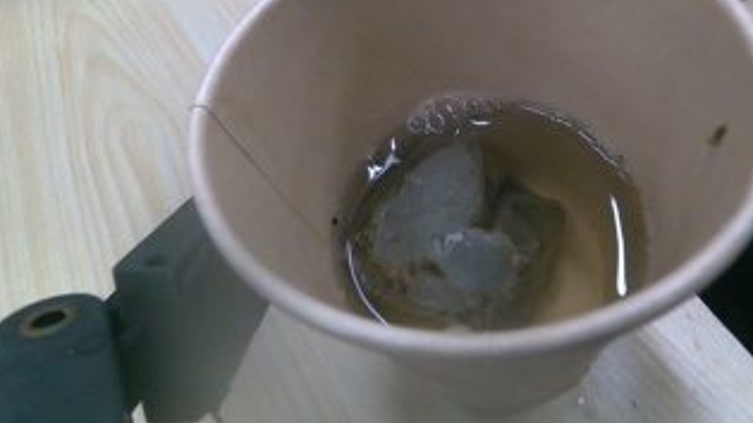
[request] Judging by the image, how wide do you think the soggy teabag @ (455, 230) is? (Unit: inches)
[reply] 1.3 in
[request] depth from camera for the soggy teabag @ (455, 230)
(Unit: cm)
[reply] 8.8 cm
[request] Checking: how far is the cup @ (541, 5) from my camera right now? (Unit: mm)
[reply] 87 mm
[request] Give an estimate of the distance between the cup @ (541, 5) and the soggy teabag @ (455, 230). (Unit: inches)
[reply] 1.6 in
